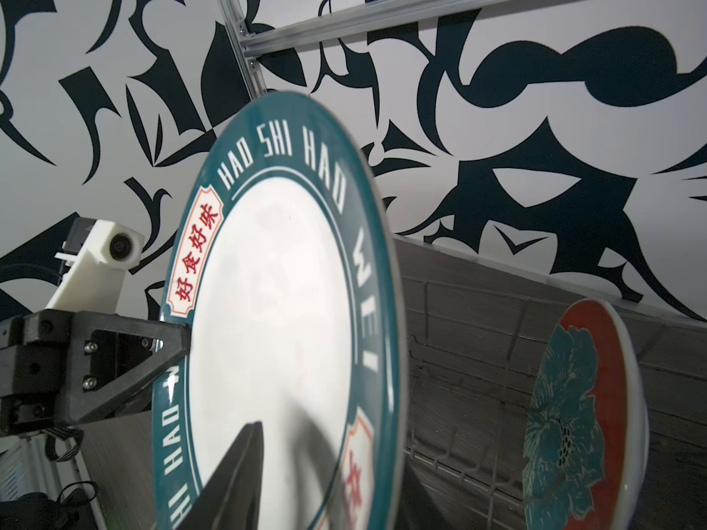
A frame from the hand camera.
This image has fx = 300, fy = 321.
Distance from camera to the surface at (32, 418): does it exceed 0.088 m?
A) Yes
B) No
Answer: A
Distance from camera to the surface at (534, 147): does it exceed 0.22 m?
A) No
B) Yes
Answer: B
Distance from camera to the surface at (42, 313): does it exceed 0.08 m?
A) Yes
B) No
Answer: A
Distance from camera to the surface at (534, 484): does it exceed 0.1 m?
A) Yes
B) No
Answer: A
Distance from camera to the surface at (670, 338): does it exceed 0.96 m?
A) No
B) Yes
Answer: A
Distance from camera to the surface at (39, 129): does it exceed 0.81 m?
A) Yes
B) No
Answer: B
